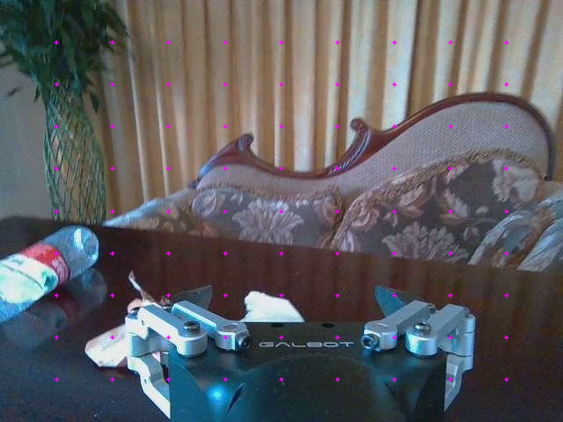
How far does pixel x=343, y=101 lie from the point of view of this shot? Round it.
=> 7 feet
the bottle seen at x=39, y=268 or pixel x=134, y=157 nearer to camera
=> the bottle seen at x=39, y=268
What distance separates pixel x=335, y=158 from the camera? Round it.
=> 7 feet
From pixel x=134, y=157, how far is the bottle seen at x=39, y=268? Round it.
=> 8 feet
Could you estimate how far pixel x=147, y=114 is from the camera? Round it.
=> 8 feet
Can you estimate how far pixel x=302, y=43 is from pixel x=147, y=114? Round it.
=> 4 feet
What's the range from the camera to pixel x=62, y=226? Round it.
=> 2 feet
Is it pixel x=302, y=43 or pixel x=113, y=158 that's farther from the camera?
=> pixel x=113, y=158
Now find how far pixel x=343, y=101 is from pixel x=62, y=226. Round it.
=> 6 feet
